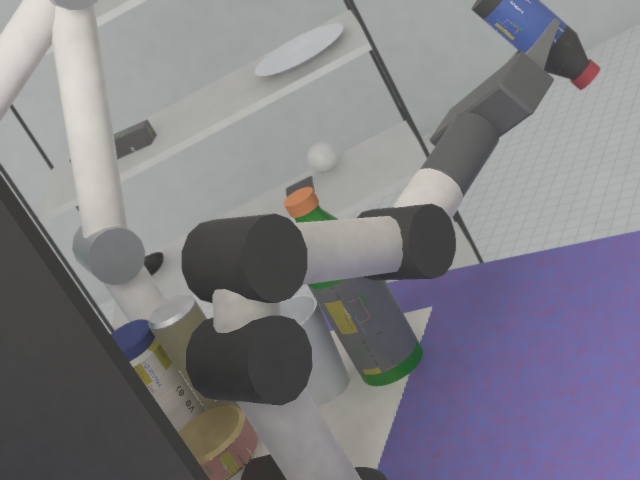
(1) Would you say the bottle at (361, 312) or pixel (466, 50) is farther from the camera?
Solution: pixel (466, 50)
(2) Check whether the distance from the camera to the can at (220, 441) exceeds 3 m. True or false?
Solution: false
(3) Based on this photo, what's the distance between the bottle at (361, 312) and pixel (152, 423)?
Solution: 0.476 m
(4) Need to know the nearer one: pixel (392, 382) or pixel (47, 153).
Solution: pixel (392, 382)
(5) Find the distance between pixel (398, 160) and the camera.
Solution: 2.377 m
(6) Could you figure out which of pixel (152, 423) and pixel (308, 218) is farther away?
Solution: pixel (308, 218)
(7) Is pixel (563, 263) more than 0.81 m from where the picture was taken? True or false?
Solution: true
